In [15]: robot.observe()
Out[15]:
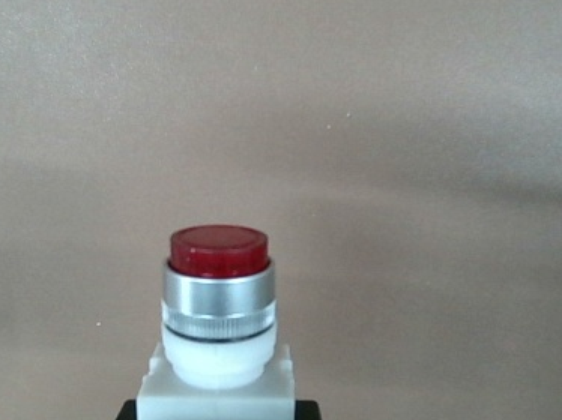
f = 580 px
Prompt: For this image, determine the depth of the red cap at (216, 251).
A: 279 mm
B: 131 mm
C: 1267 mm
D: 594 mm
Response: B

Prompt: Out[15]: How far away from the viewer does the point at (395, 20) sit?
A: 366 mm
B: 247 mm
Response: B

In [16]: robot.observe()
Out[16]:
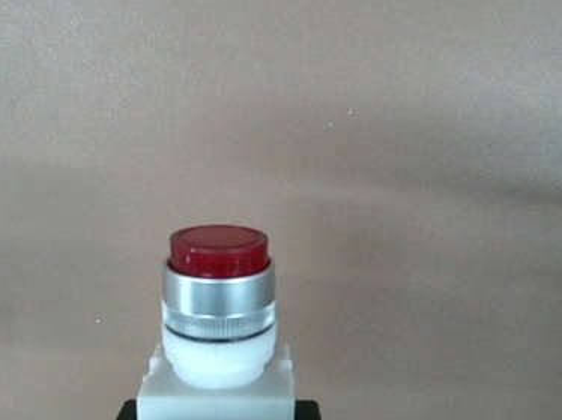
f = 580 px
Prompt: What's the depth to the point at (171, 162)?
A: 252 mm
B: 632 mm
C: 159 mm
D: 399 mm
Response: A

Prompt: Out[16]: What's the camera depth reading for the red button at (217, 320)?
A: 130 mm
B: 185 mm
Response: A

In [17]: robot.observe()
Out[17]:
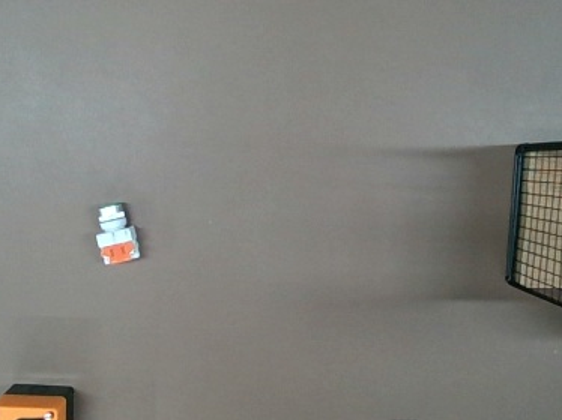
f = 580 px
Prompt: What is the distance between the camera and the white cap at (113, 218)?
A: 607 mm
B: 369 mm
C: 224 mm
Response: A

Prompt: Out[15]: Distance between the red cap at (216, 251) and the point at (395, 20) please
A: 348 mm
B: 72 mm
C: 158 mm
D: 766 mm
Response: C

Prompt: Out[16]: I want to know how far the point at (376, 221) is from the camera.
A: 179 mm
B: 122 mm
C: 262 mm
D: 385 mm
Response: C

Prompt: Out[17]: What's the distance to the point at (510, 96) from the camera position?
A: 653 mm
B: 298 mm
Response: A

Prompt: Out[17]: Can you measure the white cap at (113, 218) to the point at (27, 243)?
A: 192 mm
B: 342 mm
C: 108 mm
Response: C

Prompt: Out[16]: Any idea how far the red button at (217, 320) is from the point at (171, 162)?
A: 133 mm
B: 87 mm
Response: A

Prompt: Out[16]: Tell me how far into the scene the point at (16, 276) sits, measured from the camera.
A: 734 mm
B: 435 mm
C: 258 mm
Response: C

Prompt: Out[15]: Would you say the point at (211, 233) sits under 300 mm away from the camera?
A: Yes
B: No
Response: A

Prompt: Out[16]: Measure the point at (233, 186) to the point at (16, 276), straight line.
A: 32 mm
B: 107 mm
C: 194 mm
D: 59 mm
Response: B

